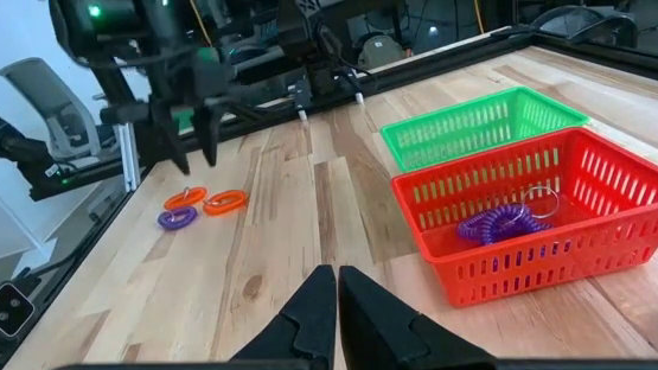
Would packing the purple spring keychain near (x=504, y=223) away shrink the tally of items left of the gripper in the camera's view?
no
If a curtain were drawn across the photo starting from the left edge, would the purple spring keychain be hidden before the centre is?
no
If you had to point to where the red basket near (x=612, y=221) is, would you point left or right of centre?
right
